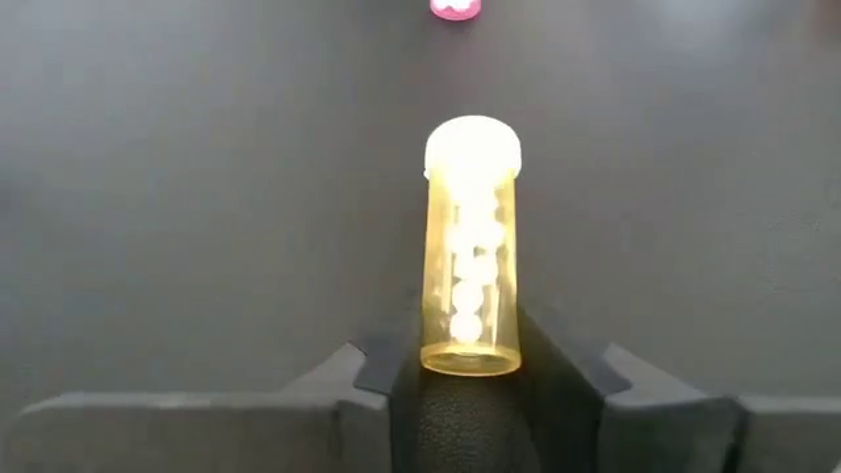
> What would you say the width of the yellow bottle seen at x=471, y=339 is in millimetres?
approx. 22 mm
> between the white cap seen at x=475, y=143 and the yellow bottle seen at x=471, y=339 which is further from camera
the white cap
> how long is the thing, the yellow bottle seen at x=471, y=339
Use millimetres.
approx. 68 mm
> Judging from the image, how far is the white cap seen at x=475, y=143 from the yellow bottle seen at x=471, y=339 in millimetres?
approx. 52 mm
